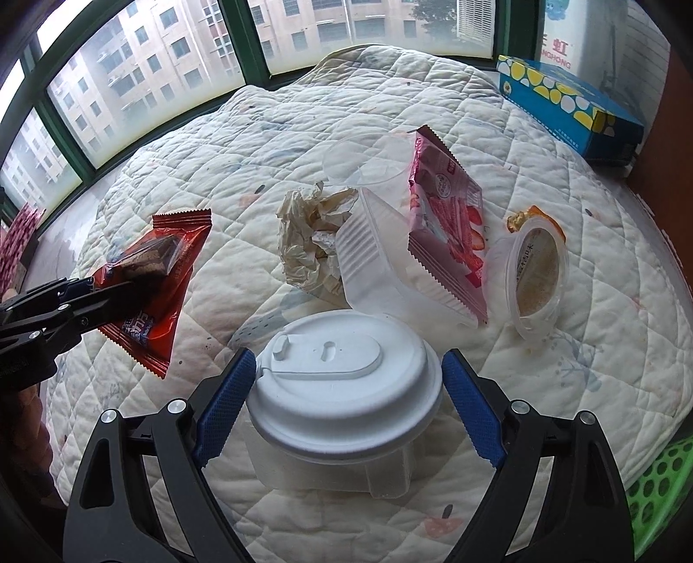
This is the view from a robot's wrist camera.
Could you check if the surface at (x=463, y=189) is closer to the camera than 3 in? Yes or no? no
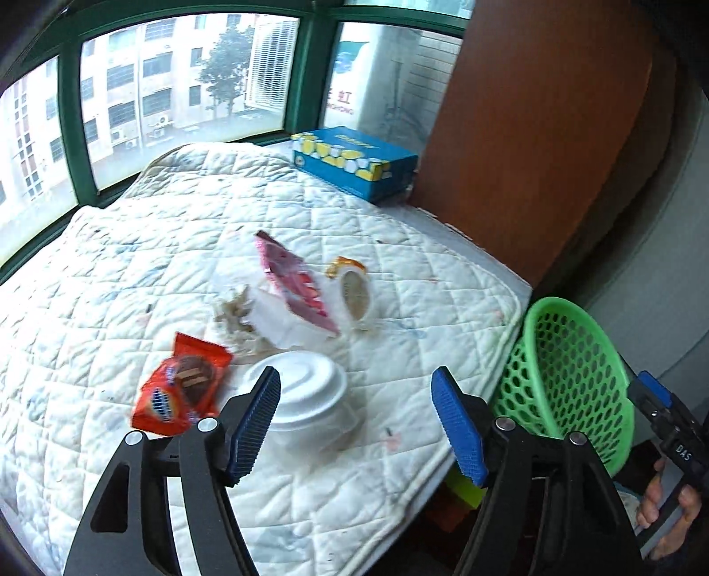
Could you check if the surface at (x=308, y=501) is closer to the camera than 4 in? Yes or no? no
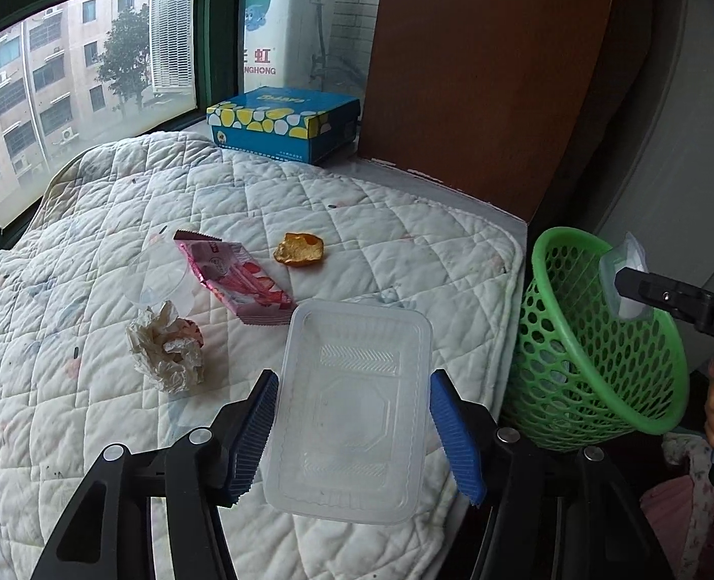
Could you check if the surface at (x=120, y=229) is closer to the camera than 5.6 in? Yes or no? no
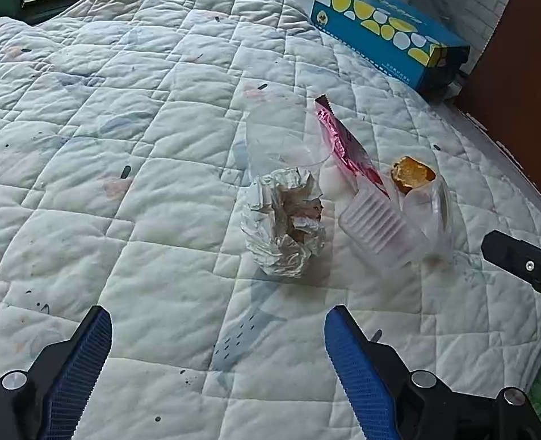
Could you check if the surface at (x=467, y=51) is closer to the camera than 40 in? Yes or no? yes
